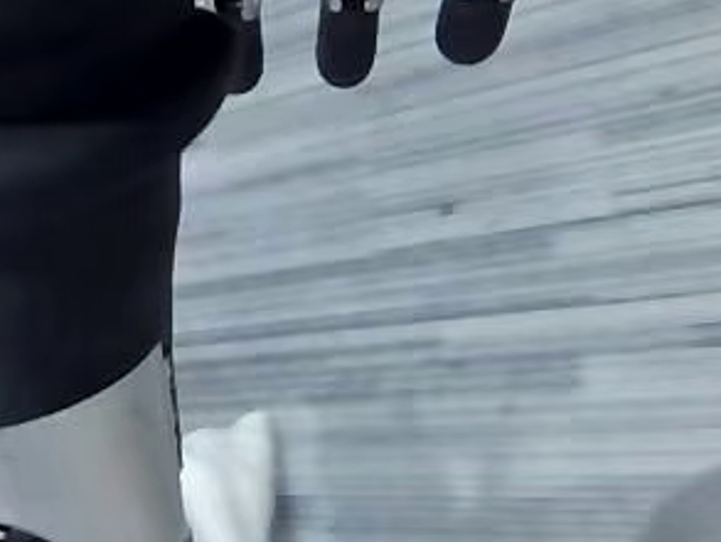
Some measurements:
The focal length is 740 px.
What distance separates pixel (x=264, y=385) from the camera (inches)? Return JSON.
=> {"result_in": 26.5}
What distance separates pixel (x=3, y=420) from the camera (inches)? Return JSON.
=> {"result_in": 2.4}
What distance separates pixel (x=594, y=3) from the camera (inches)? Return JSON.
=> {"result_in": 25.8}
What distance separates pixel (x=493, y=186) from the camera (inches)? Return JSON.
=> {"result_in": 25.6}
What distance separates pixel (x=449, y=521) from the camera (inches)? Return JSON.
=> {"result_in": 23.5}
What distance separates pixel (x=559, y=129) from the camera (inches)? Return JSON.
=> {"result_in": 25.3}
